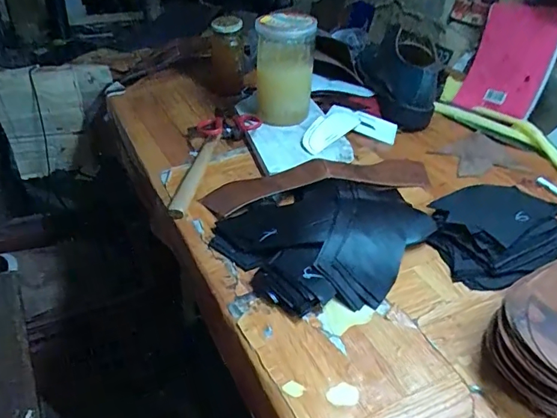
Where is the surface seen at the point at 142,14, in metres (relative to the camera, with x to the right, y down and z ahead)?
(-0.521, -0.747, 1.696)

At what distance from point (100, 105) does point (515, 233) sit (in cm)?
96.1

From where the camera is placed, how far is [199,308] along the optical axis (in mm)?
1170

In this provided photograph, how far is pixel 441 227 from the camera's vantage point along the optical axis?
1.887ft

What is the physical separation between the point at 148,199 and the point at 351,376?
87.2 cm

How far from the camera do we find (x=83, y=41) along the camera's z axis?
4.823ft

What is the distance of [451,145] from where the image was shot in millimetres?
792

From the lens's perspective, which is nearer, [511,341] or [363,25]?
[511,341]

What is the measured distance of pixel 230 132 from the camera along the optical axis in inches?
30.64

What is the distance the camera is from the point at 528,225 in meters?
0.566

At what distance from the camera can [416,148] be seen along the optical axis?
79.6 centimetres

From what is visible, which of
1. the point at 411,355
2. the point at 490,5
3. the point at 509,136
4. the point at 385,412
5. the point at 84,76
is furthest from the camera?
the point at 84,76

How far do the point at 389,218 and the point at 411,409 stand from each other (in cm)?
24.5

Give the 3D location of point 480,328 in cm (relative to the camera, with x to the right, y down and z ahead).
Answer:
(20.3, 12.0, 48.7)

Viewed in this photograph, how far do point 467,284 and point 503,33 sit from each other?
0.606m

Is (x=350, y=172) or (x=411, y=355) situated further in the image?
(x=350, y=172)

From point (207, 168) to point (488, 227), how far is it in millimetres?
396

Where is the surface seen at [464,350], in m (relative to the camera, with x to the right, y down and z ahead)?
(0.177, 0.136, 0.463)

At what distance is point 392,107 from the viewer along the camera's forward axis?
0.853 meters

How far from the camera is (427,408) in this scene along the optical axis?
415 millimetres

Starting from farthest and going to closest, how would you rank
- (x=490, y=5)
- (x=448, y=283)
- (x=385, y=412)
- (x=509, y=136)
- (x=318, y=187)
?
(x=490, y=5) → (x=509, y=136) → (x=318, y=187) → (x=448, y=283) → (x=385, y=412)

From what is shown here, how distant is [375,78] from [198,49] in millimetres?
468
